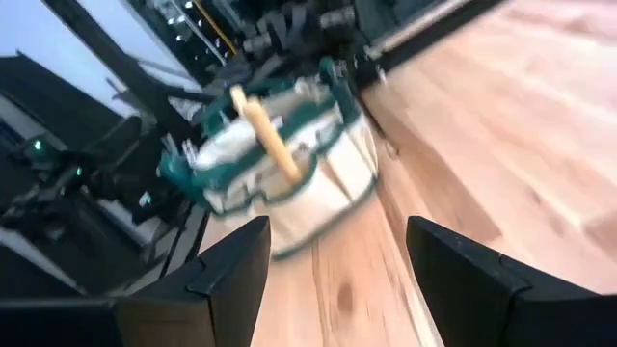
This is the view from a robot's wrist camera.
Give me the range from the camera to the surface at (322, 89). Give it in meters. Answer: 0.335 m
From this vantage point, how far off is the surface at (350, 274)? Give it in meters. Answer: 0.317 m
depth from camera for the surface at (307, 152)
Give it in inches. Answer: 12.8 in
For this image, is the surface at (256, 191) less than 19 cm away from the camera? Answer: nope
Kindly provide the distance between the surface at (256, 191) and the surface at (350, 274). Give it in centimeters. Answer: 12.7 cm
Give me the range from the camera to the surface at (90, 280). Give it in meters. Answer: 2.422 m
